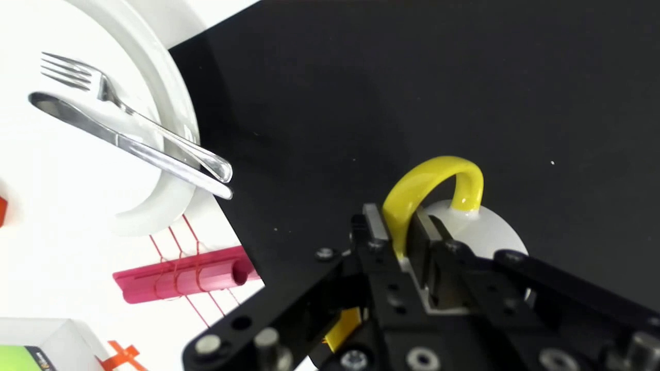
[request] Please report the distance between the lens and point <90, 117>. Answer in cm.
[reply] It's roughly 30.2 cm from the lens.
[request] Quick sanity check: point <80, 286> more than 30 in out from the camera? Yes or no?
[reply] No.
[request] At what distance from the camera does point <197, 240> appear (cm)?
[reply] Its depth is about 36.2 cm.
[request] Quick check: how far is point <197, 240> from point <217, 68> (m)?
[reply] The distance is about 0.178 m.
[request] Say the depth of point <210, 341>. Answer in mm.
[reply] About 83 mm.
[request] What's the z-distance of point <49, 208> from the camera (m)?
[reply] Point <49, 208> sits about 0.393 m away.
